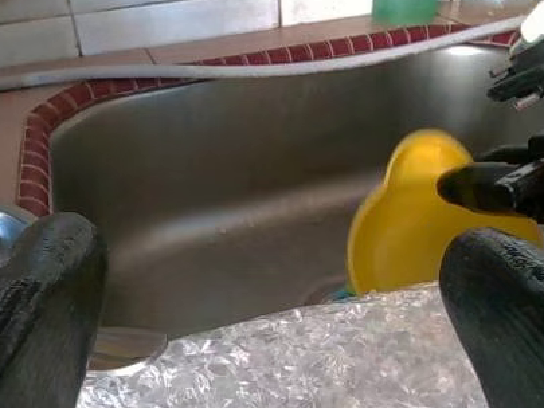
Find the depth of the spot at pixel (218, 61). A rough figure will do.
46 cm
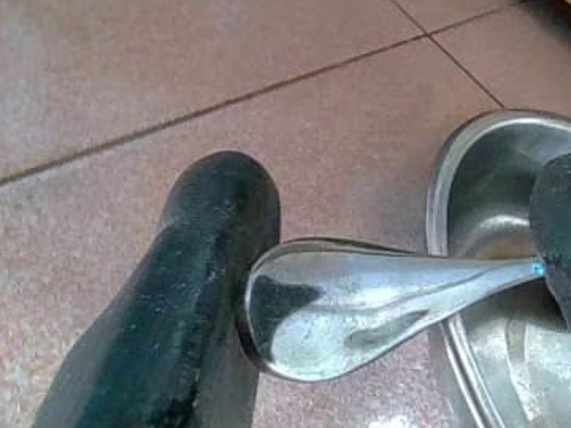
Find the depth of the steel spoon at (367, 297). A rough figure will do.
8 cm
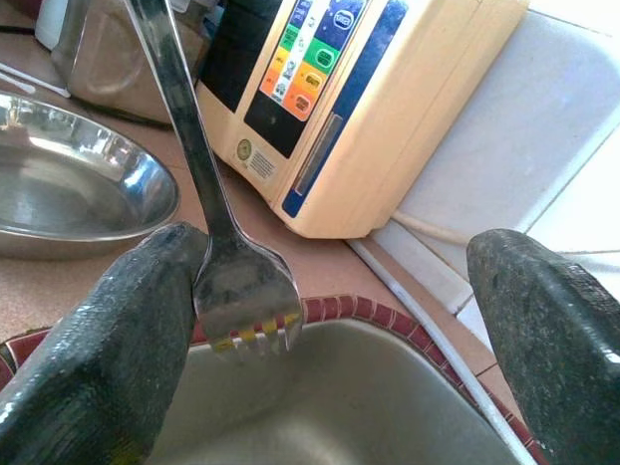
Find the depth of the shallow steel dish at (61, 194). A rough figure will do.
25 cm
